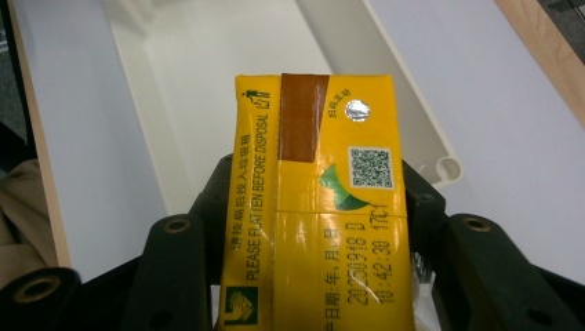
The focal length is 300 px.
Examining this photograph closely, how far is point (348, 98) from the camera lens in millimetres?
82

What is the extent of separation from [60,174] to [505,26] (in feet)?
1.60

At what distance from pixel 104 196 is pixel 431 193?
0.28 m

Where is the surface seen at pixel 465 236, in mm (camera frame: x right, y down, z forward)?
(39, 16, 66)

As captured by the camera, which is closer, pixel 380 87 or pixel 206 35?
pixel 380 87

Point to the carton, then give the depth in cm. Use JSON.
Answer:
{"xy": [320, 207], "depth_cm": 7.2}

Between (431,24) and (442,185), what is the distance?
224mm

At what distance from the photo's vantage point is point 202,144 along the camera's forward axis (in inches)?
11.11

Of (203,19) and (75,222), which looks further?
(203,19)

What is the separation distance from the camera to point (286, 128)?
3.11 inches

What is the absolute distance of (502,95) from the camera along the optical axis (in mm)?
311

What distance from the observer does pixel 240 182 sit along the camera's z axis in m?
0.08

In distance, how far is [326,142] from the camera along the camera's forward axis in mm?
78

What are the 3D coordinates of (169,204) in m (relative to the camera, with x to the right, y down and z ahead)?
(-0.099, 0.032, 0.242)

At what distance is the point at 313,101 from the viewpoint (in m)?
0.08

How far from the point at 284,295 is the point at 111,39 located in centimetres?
34.7

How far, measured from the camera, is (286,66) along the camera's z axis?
12.09 inches

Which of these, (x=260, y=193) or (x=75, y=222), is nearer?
(x=260, y=193)
